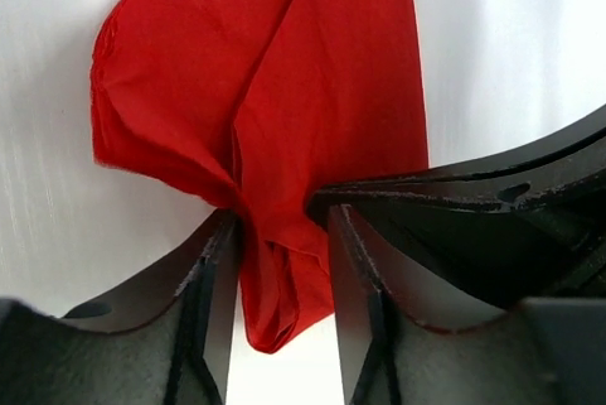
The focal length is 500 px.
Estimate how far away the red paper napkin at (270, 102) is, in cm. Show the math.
Real size ≈ 12.4 cm
Edge pixels: (92, 117), (422, 91)
Apparent size = √((422 - 92)² + (117 - 91)²) = 331 px
Distance from the camera = focal length × real size / apparent size = 500 × 12.4 / 331 = 18.7 cm
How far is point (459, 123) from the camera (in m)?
0.23
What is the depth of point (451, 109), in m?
0.23
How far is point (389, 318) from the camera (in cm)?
7.5
